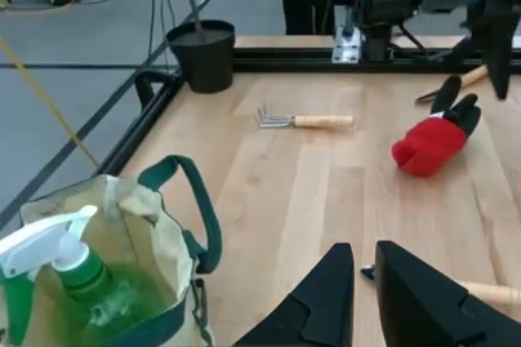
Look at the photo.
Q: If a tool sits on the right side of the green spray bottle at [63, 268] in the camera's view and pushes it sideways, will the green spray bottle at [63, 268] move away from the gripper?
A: Yes.
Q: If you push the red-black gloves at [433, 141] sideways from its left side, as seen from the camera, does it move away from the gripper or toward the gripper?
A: Away from the gripper.
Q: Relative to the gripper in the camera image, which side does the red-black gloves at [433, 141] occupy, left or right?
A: Right.
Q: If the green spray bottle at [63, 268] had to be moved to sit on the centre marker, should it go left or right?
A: Right.
